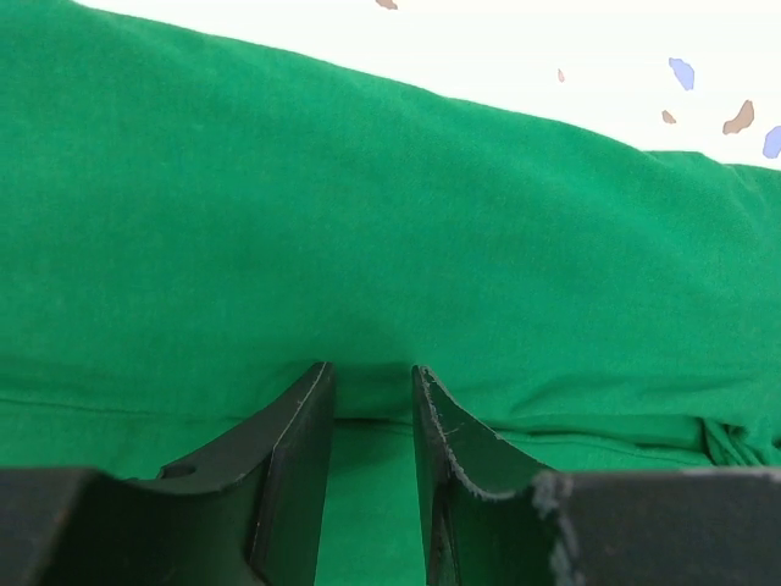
How far in front of the end effector tip, along its axis, is the green cloth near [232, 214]? In m, please.
0.027 metres
Tell me if the tool tip is pointed at the green cloth with no more than 0.041 metres of miss. Return a boolean.
False
